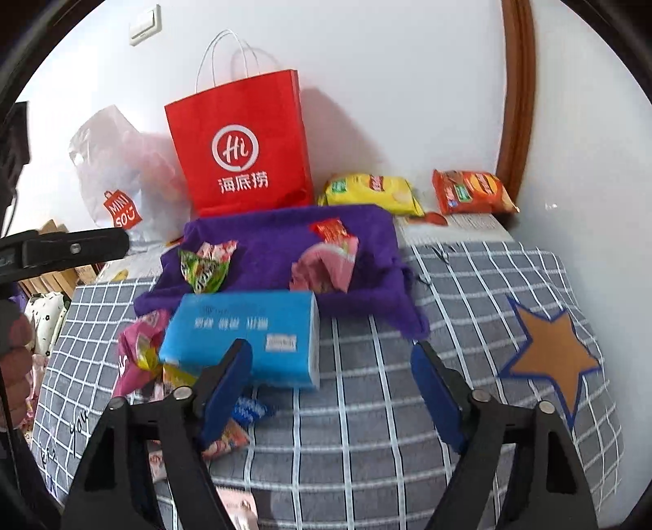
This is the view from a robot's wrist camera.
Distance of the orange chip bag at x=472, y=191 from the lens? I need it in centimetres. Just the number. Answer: 44.3
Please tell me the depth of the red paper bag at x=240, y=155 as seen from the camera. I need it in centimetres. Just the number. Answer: 36.6
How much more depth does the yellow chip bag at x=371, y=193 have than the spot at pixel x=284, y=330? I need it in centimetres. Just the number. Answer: 22.7
